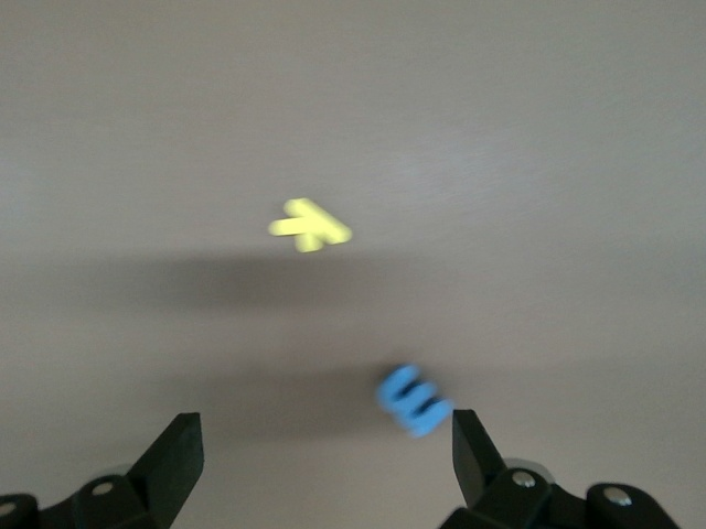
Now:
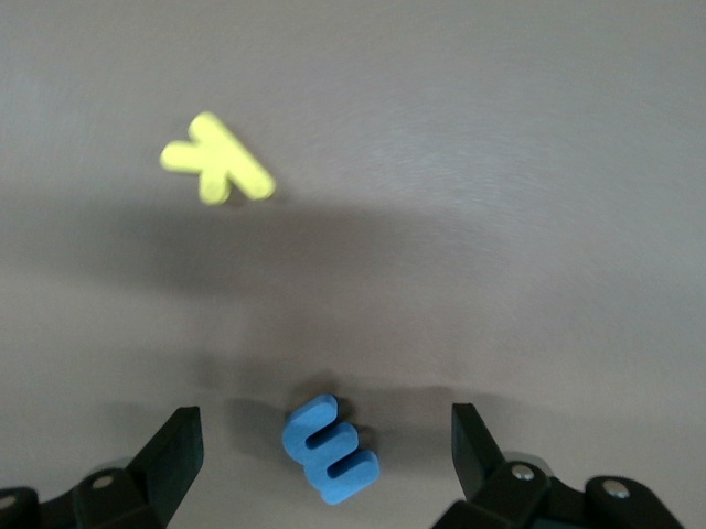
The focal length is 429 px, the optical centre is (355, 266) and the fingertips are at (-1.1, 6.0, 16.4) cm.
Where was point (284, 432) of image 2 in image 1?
[377, 392]
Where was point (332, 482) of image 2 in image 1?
[415, 422]
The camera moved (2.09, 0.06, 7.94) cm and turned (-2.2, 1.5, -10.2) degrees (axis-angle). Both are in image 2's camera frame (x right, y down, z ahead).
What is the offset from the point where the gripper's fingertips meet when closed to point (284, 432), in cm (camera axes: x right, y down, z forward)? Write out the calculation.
In image 1: (377, 392)
Lens distortion: small
Corrected for the turn = (377, 392) rotated by (2.2, -1.5, 10.2) degrees = (345, 375)
Shift in x = 345 - 284 = 61 px
Pixels from centre = 345 - 355 = -10 px
Depth = (focal length * move right - pixels from centre * move ahead) / shift = (429 * 2.09 - (-10) * 7.94) / 61 = (896.61 - (-79.4)) / 61 = 976.01 / 61 = 16.0 cm
Right of the camera = (x - centre x) * depth / focal length = (284 - 355) * 16.0 / 429 = -2.6 cm
Down from the camera = (y - centre y) * depth / focal length = (432 - 266) * 16.0 / 429 = 6.2 cm
From the fingertips = (right, down, depth) - fingertips = (-2.6, 6.2, 16.0) - (-1.1, 6.0, 16.4) = (-1.5, 0.2, -0.4) cm
If I closed now, would that point be between the fingertips? yes
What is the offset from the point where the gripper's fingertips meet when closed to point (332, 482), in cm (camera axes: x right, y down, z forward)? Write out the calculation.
In image 1: (415, 422)
Lens distortion: small
Corrected for the turn = (415, 422) rotated by (2.2, -1.5, 10.2) degrees = (376, 410)
Shift in y = 410 - 482 = -72 px
Pixels from centre = 410 - 266 = 144 px
Depth = (focal length * move down - pixels from centre * move ahead) / shift = (429 * 0.06 - 144 * 7.94) / (-72) = (25.74 - 1143.36) / (-72) = -1117.62 / (-72) = 15.5 cm
Right of the camera = (x - centre x) * depth / focal length = (332 - 355) * 15.5 / 429 = -0.8 cm
Down from the camera = (y - centre y) * depth / focal length = (482 - 266) * 15.5 / 429 = 7.8 cm
From the fingertips = (right, down, depth) - fingertips = (-0.8, 7.8, 15.5) - (-1.1, 6.0, 16.4) = (0.3, 1.8, -0.9) cm
If I closed now, would that point be between the fingertips? maybe
